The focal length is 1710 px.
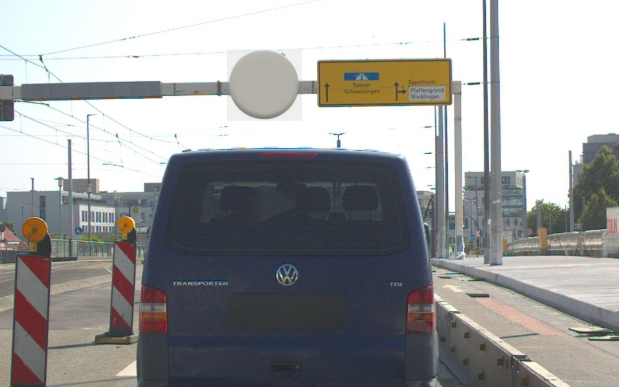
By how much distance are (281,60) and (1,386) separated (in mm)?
61864

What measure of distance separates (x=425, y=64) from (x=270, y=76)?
6698mm

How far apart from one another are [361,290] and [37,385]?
4.66m

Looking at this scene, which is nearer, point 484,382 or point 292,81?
point 484,382

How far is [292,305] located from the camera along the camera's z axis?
9.83 meters

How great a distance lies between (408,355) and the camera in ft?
32.3

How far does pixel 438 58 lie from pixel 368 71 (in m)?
3.07

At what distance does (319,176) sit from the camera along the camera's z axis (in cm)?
998

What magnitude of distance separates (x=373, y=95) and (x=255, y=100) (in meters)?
5.08

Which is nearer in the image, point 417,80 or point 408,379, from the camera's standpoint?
point 408,379

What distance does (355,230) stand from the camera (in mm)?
9992

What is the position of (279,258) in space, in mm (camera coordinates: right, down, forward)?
(-169, 368, 9815)

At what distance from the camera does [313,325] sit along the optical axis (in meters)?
9.87

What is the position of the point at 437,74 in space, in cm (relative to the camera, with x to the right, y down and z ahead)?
(553, -509, 7403)

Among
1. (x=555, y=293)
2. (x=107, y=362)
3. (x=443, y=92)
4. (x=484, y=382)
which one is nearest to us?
(x=484, y=382)

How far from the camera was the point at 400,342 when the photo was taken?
9849 mm

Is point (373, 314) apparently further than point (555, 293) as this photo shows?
No

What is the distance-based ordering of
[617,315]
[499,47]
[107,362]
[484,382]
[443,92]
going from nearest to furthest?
[484,382] → [107,362] → [617,315] → [499,47] → [443,92]

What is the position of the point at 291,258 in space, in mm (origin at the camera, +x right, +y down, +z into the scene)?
(-100, 370, 9845)

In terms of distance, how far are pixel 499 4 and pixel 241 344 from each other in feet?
158

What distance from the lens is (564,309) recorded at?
2992cm

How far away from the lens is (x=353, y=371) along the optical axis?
387 inches

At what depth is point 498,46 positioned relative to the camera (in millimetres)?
57067
